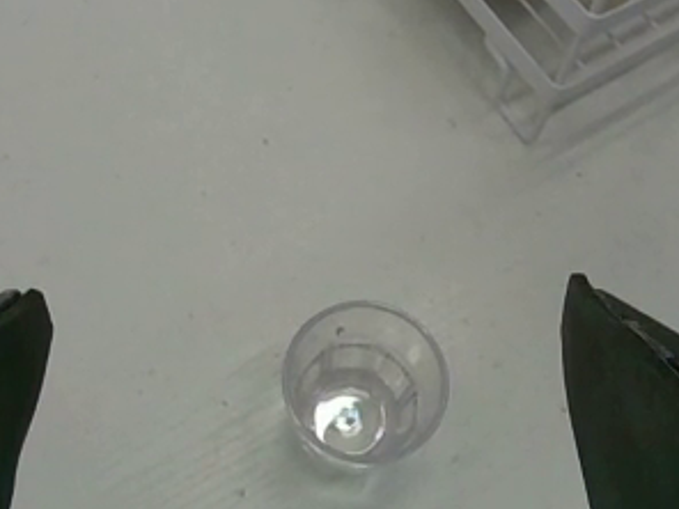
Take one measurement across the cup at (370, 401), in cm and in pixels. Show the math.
Real size ≈ 7.4 cm
Edges: (341, 304), (388, 460)
Apparent size = √((388 - 341)² + (460 - 304)²) = 163 px
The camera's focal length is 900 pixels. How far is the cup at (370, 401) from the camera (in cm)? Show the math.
Depth = focal length × real size / apparent size = 900 × 7.4 / 163 = 40.9 cm
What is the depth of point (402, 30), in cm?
50.6
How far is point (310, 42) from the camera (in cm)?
49.7
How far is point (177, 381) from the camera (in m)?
0.402
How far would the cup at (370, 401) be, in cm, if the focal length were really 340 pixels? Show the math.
Depth = focal length × real size / apparent size = 340 × 7.4 / 163 = 15.4 cm
